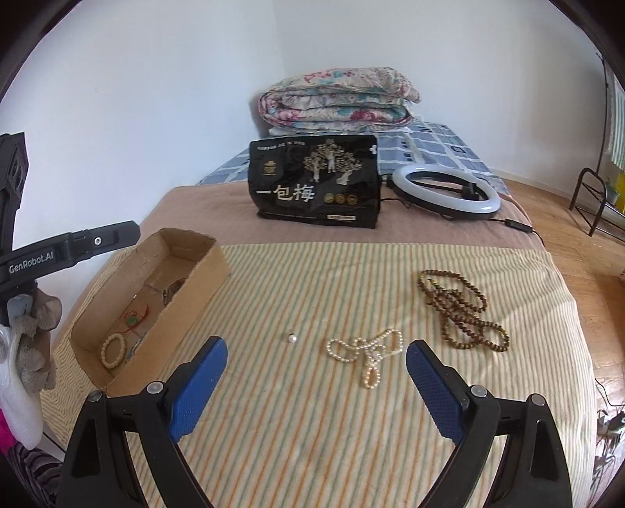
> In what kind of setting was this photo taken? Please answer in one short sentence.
The photo appears to have been taken in a bedroom.
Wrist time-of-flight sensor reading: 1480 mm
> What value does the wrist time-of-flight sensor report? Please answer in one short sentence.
The wrist time-of-flight sensor reports 1480 mm.
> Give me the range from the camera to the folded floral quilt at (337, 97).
about 87.1cm
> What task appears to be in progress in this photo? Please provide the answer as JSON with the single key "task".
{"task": "picking up or sorting jewellery with hand-held grippers"}
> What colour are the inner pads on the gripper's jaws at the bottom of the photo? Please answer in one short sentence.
The inner pads on the gripper's jaws are blue.
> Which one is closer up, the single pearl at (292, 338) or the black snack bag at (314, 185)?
the single pearl
